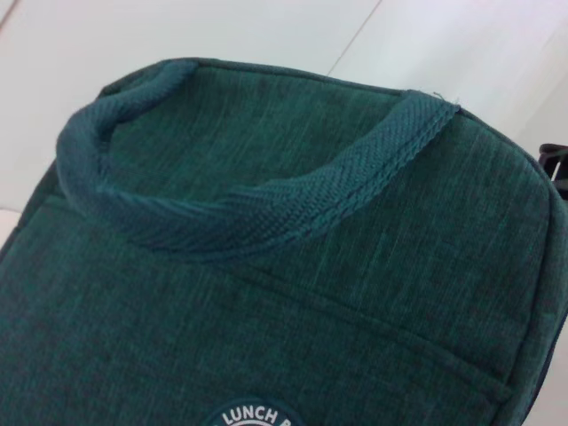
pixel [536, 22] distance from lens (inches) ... 44.0
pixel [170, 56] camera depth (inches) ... 19.2
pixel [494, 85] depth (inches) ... 45.8
